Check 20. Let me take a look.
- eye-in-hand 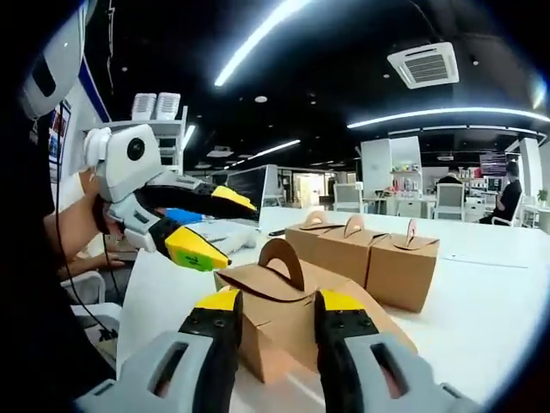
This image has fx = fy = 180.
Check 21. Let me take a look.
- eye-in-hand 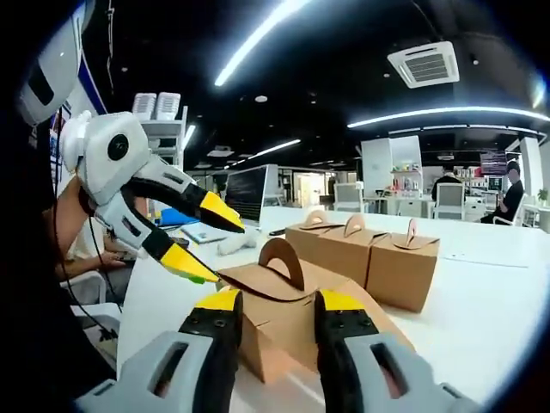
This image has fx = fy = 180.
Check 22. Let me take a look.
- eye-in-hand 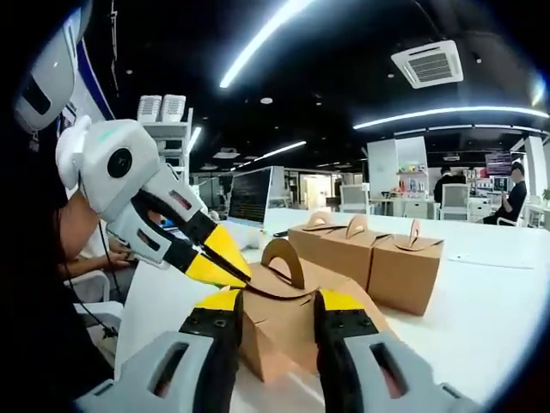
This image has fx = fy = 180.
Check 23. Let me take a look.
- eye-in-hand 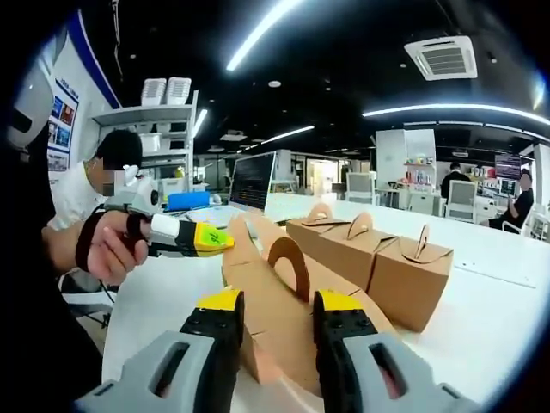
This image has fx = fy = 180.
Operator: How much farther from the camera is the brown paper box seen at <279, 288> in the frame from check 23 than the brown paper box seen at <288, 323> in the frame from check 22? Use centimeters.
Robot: 3.7 cm
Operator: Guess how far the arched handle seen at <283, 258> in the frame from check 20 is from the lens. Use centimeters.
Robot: 14.9 cm
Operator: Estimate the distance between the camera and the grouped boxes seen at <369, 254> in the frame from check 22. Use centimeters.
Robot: 21.5 cm
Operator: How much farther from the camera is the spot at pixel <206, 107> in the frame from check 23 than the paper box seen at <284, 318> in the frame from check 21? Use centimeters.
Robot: 335.6 cm
